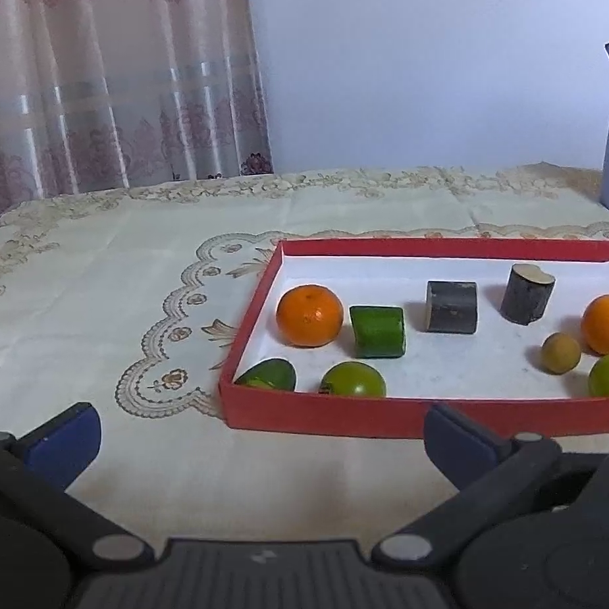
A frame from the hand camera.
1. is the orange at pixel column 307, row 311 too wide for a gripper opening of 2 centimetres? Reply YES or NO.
YES
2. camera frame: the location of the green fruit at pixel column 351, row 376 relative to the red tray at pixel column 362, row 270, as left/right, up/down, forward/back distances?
3.5 centimetres left / 6.2 centimetres down / 14.8 centimetres back
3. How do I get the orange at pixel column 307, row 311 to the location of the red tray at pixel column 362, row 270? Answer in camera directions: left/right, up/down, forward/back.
5.3 centimetres right / 3.0 centimetres up / 8.7 centimetres forward
